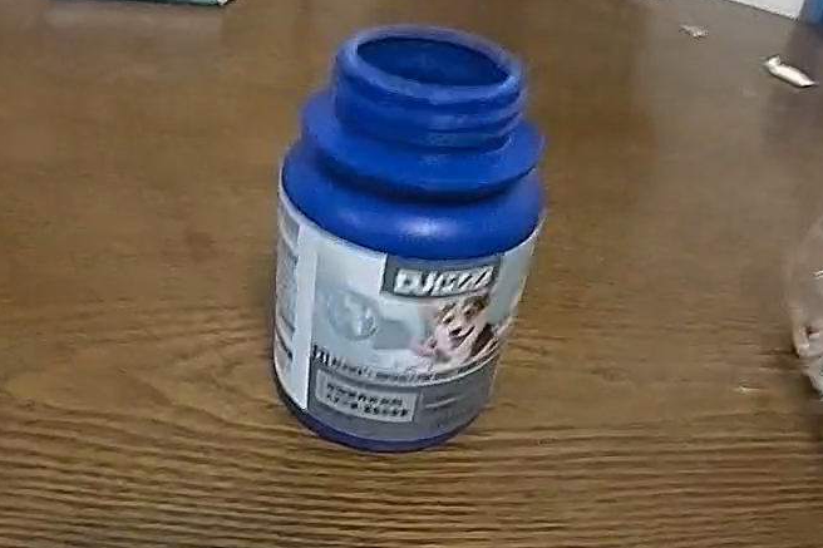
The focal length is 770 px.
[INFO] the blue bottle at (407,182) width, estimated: 5.7 centimetres
